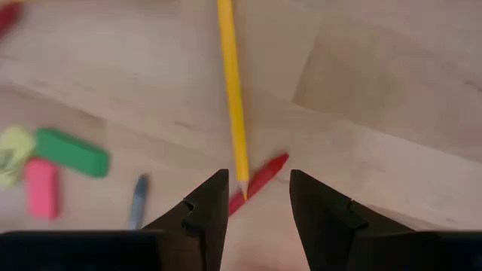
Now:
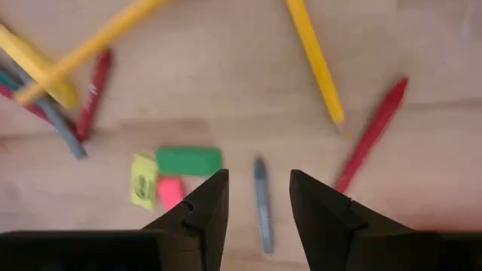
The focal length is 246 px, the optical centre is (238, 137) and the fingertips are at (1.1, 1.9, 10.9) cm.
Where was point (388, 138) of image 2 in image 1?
[259, 198]
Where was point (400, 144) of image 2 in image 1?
[268, 205]
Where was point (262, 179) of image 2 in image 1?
[141, 196]
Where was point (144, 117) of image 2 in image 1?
[37, 90]
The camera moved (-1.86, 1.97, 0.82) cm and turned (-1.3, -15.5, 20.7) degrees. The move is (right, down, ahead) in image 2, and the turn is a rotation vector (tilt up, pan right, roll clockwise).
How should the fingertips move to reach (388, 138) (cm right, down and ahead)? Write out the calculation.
In image 1: (259, 198)
Lens distortion: small
With the camera's turn undone = (259, 198) rotated by (1.3, 15.5, -20.7) degrees = (349, 172)
Disparity in x = 349 − 388 = -39 px
Pixels from centre = 349 − 238 = 111 px
Depth = (focal length × move right − pixels from centre × move ahead) / disparity = (246 × (-1.86) − 111 × 0.82) / (-39) = (-457.56 − 91.02) / (-39) = -548.58 / (-39) = 14.1 cm
Right of the camera = (x − centre x) × depth / focal length = (388 − 238) × 14.1 / 246 = 8.6 cm
Down from the camera = (y − centre y) × depth / focal length = (138 − 137) × 14.1 / 246 = 0.1 cm
Offset = (right, down, depth) − fingertips = (8.6, 0.1, 14.1) − (1.1, 1.9, 10.9) = (7.5, -1.8, 3.2) cm
If I closed now, would that point be between the fingertips? no
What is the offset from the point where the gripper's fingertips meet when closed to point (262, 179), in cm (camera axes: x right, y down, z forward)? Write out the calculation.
In image 1: (141, 196)
Lens distortion: small
With the camera's turn undone = (141, 196) rotated by (1.3, 15.5, -20.7) degrees = (235, 204)
Disparity in x = 235 − 262 = -27 px
Pixels from centre = 235 − 238 = -3 px
Depth = (focal length × move right − pixels from centre × move ahead) / disparity = (246 × (-1.86) − (-3) × 0.82) / (-27) = (-457.56 − (-2.46)) / (-27) = -455.1 / (-27) = 16.9 cm
Right of the camera = (x − centre x) × depth / focal length = (262 − 238) × 16.9 / 246 = 1.6 cm
Down from the camera = (y − centre y) × depth / focal length = (179 − 137) × 16.9 / 246 = 2.9 cm
Offset = (right, down, depth) − fingertips = (1.6, 2.9, 16.9) − (1.1, 1.9, 10.9) = (0.5, 1.0, 6.0) cm
If I closed now, would that point be between the fingertips? no
